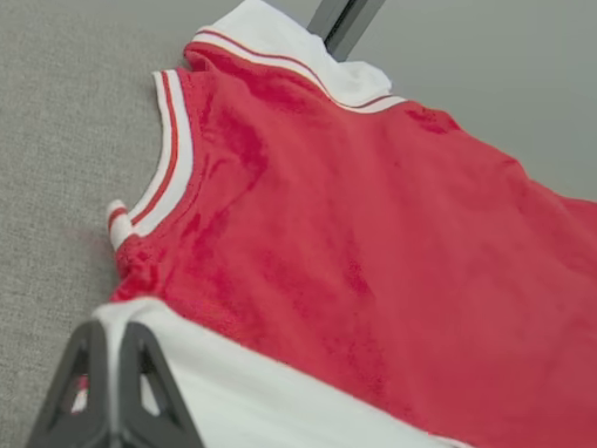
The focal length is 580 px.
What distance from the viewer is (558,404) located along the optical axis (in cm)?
28.6

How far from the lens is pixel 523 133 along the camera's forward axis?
2.999ft

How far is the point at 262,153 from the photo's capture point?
0.991ft

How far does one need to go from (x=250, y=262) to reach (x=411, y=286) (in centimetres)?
8.5

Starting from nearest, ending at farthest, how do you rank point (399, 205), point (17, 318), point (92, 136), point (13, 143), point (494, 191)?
1. point (17, 318)
2. point (13, 143)
3. point (92, 136)
4. point (399, 205)
5. point (494, 191)

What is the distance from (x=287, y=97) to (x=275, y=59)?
31 mm

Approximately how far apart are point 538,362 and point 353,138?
0.153 metres

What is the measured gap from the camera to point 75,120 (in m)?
0.270

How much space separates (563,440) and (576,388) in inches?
1.36

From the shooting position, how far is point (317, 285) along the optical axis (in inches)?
9.98

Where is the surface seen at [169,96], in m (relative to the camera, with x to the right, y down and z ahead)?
(-0.068, -0.069, 0.314)

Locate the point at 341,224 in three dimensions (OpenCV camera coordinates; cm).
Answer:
(2.0, 0.1, 29.6)

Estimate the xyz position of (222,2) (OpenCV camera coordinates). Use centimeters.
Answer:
(-9.3, -26.6, 72.6)

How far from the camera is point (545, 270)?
35.9cm

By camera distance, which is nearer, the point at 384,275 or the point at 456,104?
the point at 384,275

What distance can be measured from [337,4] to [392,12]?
66 mm

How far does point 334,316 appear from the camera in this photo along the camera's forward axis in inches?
9.77

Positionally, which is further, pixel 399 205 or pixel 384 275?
pixel 399 205

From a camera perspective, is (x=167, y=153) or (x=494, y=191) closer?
(x=167, y=153)

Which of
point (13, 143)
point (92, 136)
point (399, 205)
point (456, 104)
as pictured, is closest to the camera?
point (13, 143)

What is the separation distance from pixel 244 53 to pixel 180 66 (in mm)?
41

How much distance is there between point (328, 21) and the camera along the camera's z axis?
772 millimetres

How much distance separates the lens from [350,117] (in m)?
0.384
